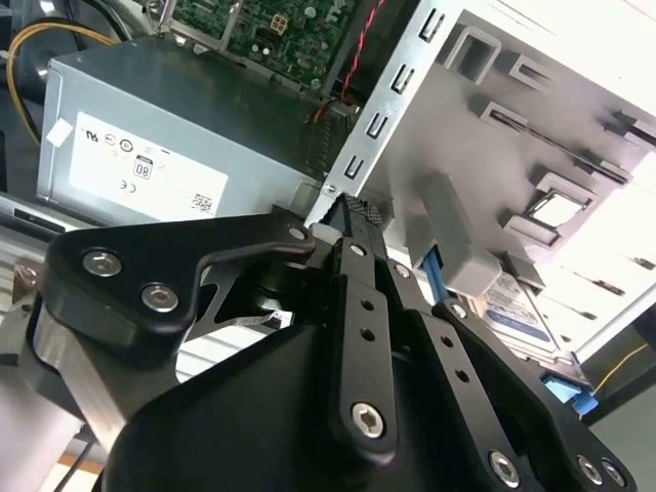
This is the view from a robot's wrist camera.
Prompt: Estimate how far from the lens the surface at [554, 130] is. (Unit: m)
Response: Roughly 0.340 meters from the viewpoint.

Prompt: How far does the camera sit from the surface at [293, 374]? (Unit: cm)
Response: I'd say 7.5 centimeters.

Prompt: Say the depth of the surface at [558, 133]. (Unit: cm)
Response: About 34.1 centimeters from the camera.

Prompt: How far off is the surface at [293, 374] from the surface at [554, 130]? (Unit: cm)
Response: Around 35.2 centimeters, point to point.

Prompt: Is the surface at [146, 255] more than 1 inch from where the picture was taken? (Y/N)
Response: Y

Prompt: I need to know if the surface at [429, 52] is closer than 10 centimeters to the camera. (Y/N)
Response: N

